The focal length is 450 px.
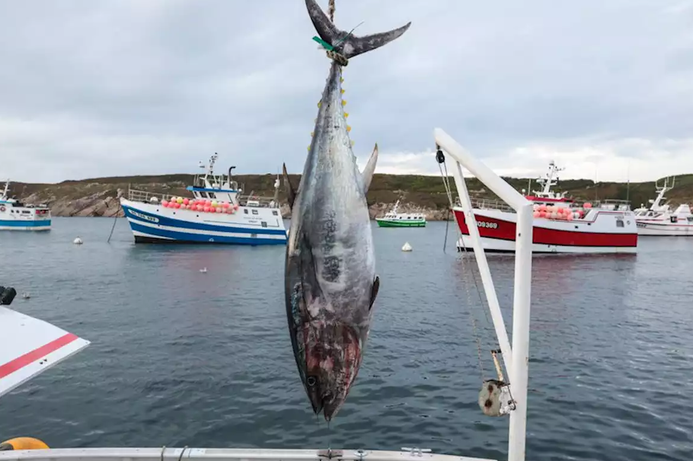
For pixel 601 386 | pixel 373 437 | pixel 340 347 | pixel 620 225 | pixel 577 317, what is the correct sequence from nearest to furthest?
pixel 340 347, pixel 373 437, pixel 601 386, pixel 577 317, pixel 620 225

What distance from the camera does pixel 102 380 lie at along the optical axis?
10.8 metres

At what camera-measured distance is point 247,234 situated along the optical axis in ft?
159

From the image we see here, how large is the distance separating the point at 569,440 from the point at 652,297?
18.6m

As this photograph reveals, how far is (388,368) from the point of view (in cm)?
1208

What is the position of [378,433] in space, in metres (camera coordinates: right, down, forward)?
(0.59, 3.77, 8.39)

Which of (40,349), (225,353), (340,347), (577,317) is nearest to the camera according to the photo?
(340,347)

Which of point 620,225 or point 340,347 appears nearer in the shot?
point 340,347

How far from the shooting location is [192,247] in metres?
45.2

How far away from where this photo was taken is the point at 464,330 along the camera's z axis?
54.0 feet

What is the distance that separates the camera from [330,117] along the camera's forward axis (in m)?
2.91

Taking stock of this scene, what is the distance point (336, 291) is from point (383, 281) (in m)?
24.9

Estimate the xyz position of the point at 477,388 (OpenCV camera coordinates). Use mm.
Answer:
(3084, 3733, 10756)

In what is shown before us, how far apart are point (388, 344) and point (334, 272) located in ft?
41.1

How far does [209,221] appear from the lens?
154 feet

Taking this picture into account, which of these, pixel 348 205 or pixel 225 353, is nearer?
pixel 348 205

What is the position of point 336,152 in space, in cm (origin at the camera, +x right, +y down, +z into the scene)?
(-7, -48, 281)

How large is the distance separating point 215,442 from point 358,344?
6745 mm

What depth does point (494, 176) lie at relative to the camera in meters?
3.94

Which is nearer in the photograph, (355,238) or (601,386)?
(355,238)

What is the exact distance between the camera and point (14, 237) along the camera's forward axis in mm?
55768

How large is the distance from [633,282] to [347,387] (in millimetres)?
30646

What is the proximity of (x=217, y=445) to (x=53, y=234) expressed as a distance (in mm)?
67736
